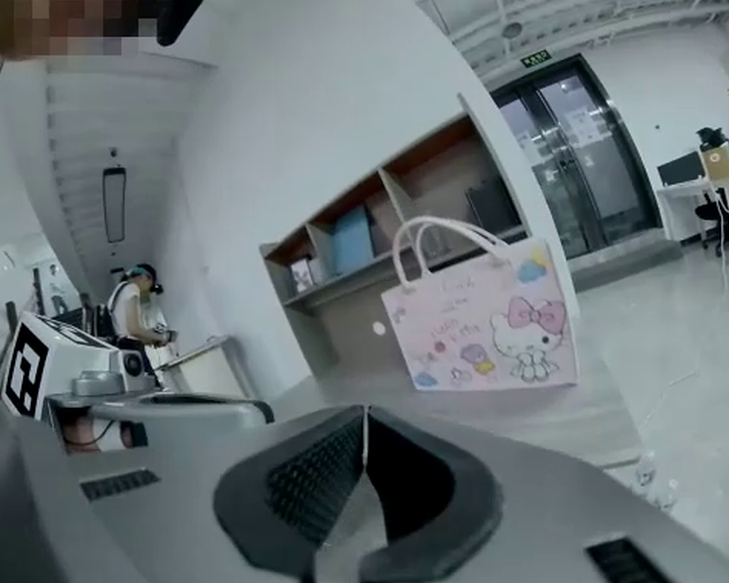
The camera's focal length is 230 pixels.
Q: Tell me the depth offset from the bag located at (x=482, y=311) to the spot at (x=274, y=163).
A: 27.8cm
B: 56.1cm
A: B
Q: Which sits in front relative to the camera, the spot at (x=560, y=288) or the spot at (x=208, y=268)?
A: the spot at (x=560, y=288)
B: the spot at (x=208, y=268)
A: A
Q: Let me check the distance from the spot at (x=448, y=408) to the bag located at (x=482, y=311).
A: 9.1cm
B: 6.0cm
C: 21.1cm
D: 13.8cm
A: C
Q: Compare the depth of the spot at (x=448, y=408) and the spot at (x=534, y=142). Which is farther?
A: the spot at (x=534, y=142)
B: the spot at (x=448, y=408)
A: A
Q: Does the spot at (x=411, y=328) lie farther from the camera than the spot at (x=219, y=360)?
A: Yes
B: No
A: B
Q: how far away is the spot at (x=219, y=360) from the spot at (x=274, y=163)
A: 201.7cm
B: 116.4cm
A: B
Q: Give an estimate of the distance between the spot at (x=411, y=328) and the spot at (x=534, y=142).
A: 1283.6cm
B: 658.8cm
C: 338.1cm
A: C
